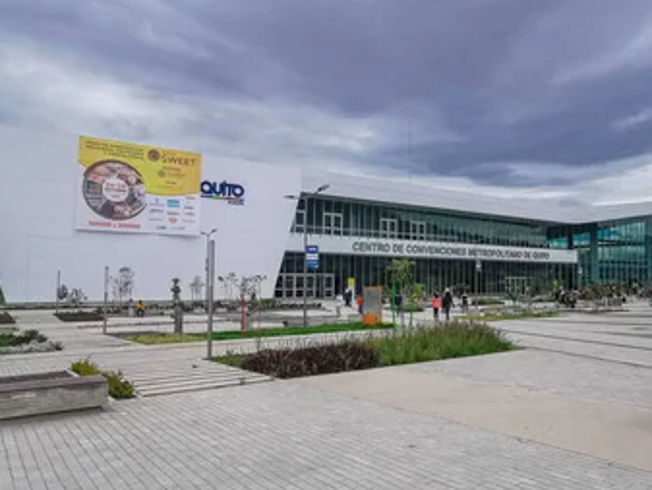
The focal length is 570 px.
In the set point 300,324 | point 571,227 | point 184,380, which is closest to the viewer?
point 184,380

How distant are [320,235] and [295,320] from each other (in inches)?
937

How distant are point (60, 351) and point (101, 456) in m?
12.8

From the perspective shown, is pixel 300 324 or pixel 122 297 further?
pixel 122 297

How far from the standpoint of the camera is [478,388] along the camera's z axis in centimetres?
1015

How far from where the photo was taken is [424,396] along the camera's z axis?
31.8 ft

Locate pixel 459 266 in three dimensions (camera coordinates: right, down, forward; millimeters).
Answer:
(14907, 2422, 61235)

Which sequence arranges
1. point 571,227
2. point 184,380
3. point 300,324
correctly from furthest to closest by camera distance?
1. point 571,227
2. point 300,324
3. point 184,380

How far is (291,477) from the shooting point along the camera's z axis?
5.75 metres

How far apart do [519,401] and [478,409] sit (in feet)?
2.93

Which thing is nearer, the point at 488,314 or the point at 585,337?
the point at 585,337

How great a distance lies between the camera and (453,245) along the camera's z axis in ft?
195

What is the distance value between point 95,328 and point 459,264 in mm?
42441

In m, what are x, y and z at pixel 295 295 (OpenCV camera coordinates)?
(-2.52, 4.54, 51.29)

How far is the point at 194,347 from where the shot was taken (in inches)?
724

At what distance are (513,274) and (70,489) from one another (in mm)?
66271

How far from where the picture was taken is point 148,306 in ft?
136

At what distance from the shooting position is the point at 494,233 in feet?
218

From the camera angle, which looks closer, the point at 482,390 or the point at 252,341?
the point at 482,390

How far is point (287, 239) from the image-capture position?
4972 cm

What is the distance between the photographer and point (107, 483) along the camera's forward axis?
5.83 m

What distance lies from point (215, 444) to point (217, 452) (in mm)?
367

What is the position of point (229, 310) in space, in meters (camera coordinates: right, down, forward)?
(-6.24, 4.45, 39.07)
